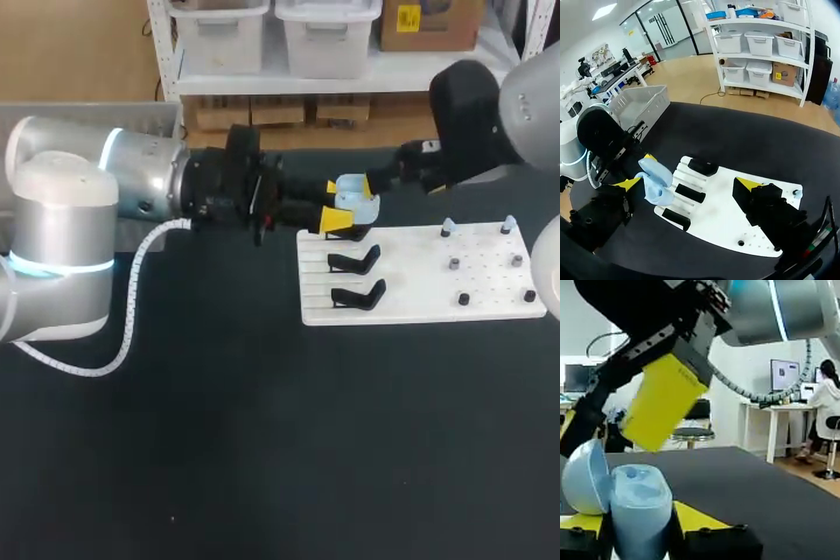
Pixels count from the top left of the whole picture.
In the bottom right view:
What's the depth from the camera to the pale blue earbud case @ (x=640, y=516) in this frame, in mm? 99 mm
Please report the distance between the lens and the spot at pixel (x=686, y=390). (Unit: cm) 11.6 cm
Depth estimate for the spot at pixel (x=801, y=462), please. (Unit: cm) 311.6 cm
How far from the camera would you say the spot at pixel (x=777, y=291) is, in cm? 30.4 cm
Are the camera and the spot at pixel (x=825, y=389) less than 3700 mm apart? yes
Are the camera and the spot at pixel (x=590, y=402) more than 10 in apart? no
